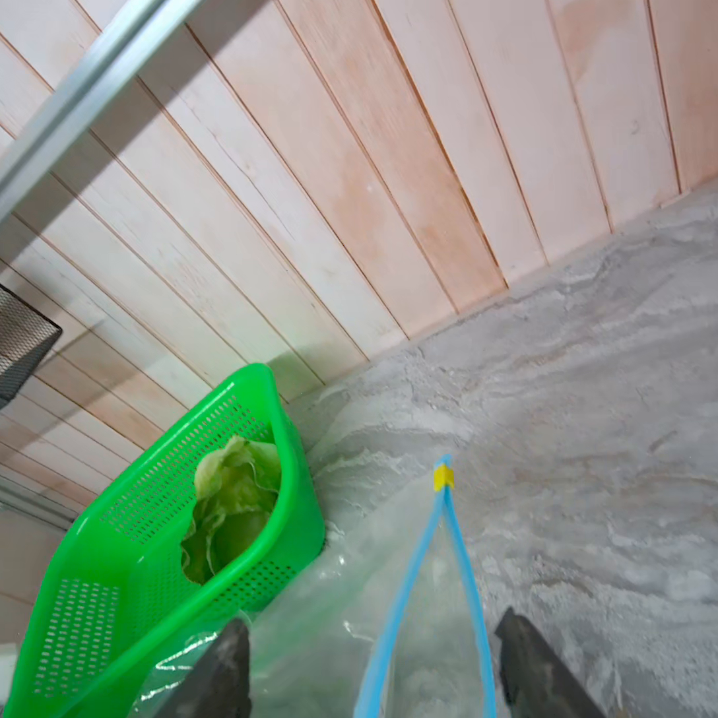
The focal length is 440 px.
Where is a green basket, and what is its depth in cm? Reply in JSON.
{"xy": [121, 608], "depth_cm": 57.8}
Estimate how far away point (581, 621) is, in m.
0.290
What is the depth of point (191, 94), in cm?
40.6
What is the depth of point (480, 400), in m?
0.445
